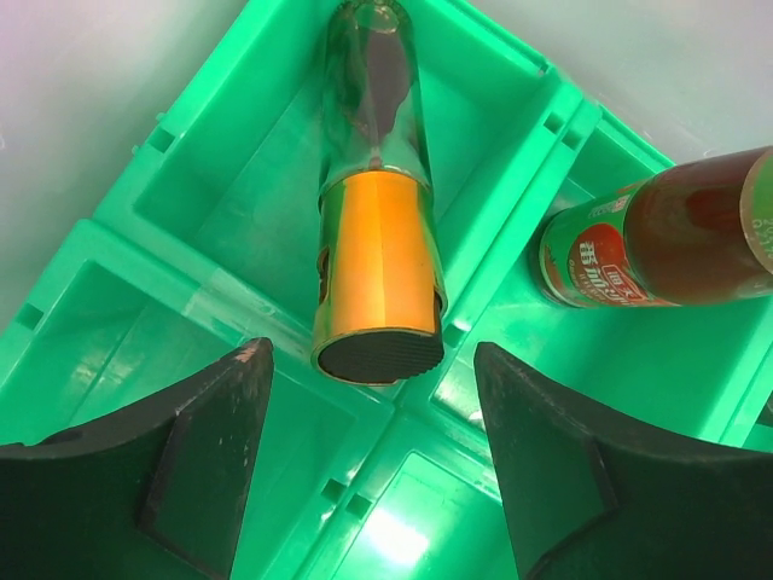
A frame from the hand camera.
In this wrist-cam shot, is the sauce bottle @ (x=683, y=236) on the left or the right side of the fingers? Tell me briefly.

The answer is right.

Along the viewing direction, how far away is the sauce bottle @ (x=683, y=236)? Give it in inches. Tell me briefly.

Approximately 6.0 in.

